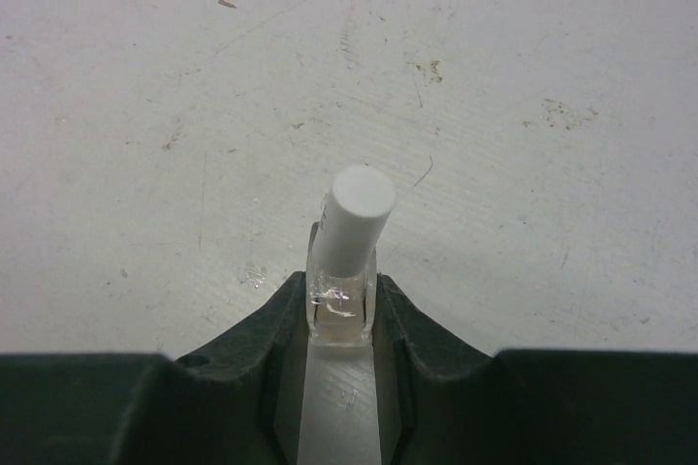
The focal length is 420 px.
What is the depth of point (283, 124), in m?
0.204
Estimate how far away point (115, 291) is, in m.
0.170
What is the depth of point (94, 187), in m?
0.192
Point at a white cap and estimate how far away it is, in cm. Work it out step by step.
Location: (360, 203)
Endpoints: (324, 208), (379, 234)
Span in pixels = sqrt((379 - 324)**2 + (234 - 208)**2) = 61 px
Actual span ~ 1.5 cm
Distance from the camera = focal length * actual span / span in pixels = 420 * 1.5 / 61 = 10.3 cm
